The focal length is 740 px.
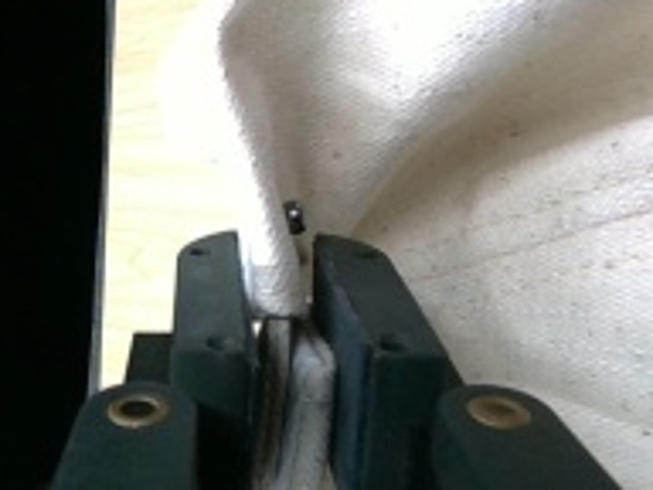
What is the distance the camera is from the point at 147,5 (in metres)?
0.602

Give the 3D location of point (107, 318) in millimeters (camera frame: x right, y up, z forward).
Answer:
(-196, -65, 641)

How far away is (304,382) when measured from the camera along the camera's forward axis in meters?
0.089

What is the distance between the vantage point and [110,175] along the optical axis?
63.8 centimetres

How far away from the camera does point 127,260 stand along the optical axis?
62.0 centimetres

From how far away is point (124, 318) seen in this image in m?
0.625

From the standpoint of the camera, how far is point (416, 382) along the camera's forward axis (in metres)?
0.080

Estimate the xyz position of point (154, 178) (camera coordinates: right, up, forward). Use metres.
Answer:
(-0.142, 0.055, 0.597)

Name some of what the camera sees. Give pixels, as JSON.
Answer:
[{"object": "cloth bag", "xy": [596, 182]}]

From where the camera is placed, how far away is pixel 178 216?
22.72 inches

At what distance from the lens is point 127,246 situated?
0.620 metres
